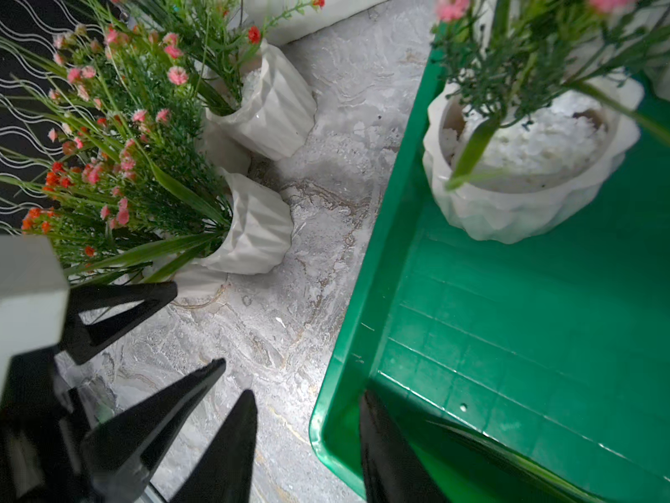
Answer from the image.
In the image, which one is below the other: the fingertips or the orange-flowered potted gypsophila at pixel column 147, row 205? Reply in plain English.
The fingertips appear below the orange-flowered potted gypsophila at pixel column 147, row 205 in the image.
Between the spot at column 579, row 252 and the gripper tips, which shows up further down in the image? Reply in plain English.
The gripper tips are further down in the image.
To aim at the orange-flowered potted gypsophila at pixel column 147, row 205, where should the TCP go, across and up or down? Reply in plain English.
Slide 12.1 cm to the left and 2.2 cm up.
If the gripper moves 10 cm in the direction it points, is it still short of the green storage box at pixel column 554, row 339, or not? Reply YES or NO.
NO
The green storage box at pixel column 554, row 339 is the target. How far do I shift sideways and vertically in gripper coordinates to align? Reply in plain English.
The in-plane displacement from the gripper axis to the green storage box at pixel column 554, row 339 amounts to 15.5 cm to the right and 4.2 cm down.
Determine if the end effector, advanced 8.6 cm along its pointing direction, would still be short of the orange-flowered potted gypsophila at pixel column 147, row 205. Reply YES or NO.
YES
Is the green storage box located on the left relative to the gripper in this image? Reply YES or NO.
NO
